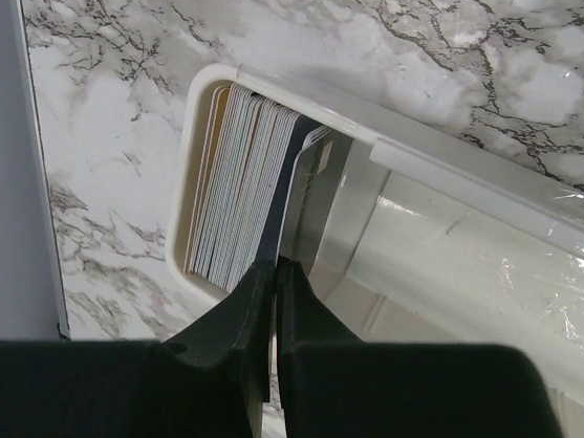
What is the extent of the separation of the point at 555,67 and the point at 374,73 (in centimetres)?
6.6

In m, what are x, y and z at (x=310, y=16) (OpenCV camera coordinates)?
(0.008, -0.087, 0.176)

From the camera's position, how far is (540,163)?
15.7 centimetres

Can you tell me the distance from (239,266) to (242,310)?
0.072 m

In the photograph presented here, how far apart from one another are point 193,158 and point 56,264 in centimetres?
27.8

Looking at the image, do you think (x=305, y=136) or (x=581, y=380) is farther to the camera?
(x=581, y=380)

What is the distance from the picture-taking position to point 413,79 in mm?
167

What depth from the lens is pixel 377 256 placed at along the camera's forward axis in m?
0.197

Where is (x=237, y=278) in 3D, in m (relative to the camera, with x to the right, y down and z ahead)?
(-0.022, 0.024, 0.168)

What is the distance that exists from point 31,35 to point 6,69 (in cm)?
6.2

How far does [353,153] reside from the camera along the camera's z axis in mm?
184

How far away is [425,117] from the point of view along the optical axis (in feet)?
0.558

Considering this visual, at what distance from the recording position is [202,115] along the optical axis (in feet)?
0.505

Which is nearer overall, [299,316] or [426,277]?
[299,316]

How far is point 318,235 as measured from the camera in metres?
0.197

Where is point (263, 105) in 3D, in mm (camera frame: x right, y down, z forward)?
(-10, -40, 143)

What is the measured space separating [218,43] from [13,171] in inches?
9.14

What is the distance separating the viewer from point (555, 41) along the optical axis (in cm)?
14.2

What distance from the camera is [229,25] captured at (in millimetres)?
195

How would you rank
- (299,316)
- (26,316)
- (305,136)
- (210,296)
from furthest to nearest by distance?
(26,316) > (210,296) > (305,136) > (299,316)

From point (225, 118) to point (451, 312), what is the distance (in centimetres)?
13.3

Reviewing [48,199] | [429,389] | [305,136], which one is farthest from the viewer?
[48,199]

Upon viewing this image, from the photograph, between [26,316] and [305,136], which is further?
[26,316]
